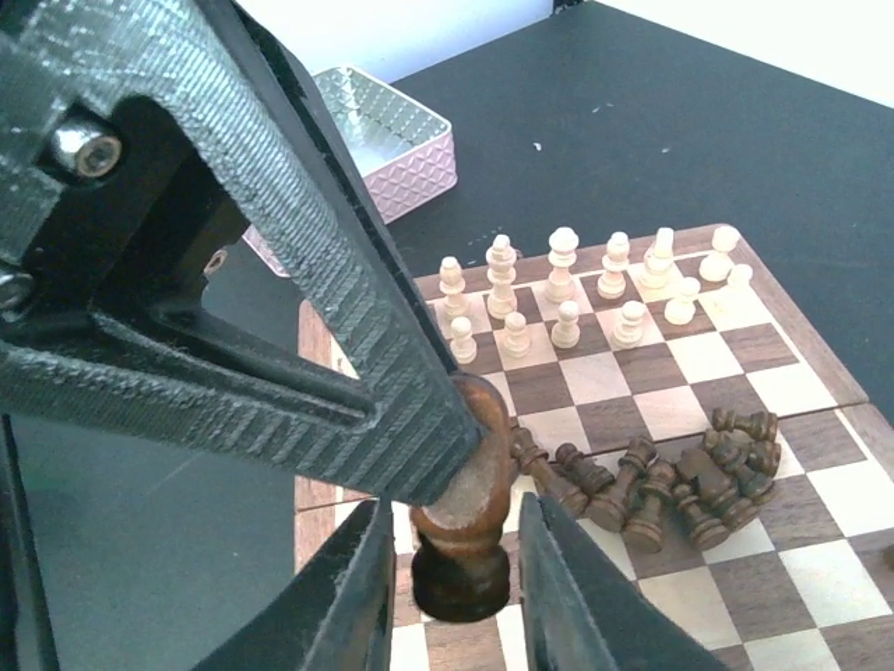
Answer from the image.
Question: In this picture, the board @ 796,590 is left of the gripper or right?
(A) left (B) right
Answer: (B)

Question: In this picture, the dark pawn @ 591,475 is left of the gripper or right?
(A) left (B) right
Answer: (B)

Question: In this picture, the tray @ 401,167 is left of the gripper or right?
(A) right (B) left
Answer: (B)

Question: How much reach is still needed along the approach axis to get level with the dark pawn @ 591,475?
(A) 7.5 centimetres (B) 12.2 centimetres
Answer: (B)

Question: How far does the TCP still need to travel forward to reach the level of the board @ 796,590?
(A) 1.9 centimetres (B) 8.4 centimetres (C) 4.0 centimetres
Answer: (B)

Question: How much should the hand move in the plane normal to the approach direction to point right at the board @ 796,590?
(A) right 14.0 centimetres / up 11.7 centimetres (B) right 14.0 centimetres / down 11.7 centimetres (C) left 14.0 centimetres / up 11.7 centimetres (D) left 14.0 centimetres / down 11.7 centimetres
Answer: (B)

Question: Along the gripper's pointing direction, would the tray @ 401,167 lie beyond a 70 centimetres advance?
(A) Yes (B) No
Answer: (B)

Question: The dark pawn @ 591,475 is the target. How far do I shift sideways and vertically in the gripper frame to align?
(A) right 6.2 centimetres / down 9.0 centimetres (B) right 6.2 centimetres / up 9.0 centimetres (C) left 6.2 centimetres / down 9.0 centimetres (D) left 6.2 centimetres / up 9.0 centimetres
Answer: (A)

